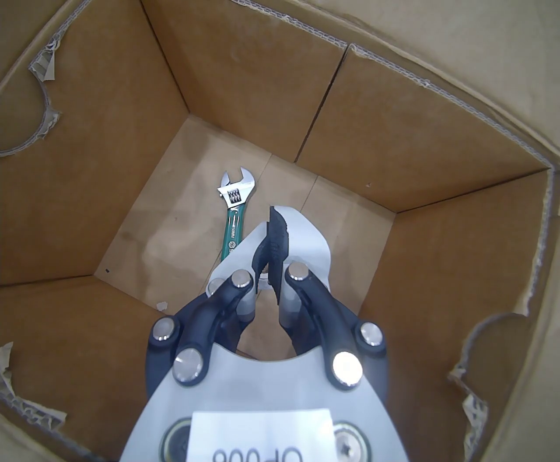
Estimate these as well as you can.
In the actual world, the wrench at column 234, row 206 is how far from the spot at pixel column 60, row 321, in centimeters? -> 16.9 cm.
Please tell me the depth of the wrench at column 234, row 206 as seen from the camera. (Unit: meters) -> 0.238 m.
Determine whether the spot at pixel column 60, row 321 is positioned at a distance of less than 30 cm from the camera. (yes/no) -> Yes.
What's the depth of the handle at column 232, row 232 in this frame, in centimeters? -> 23.3 cm.
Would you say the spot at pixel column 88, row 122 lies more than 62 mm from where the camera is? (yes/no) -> Yes.
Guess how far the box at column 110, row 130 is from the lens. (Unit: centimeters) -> 17.0 cm.
